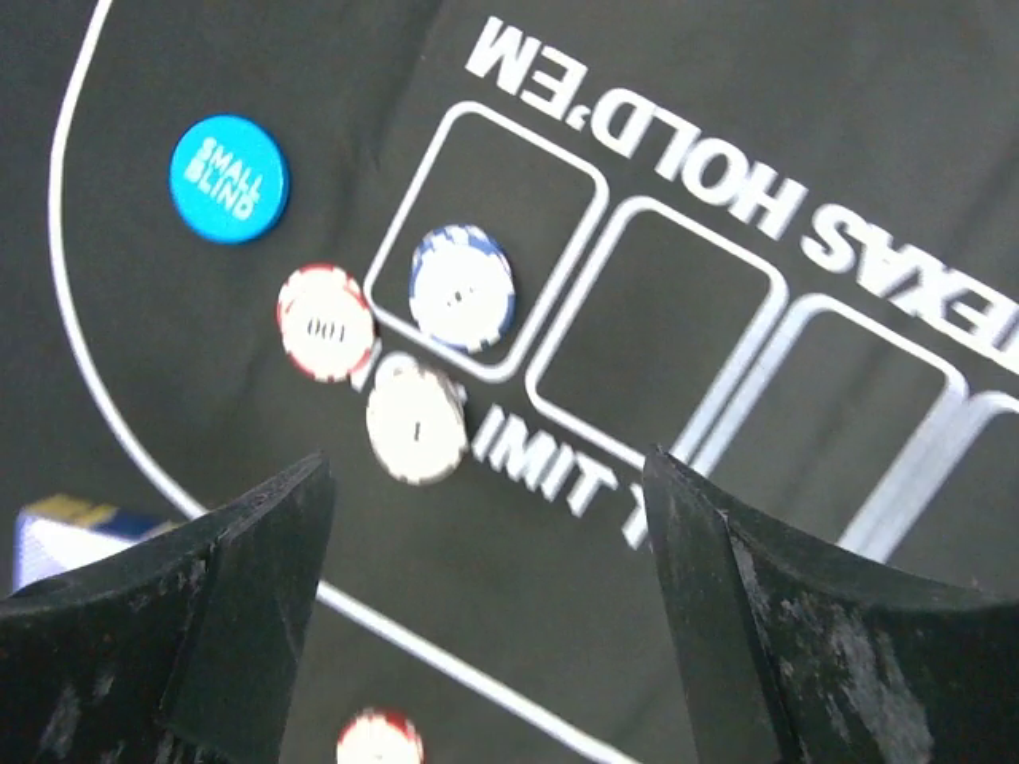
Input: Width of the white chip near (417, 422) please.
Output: 41 mm
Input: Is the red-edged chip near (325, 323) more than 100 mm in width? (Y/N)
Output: N
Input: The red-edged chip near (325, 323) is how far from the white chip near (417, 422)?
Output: 57 mm
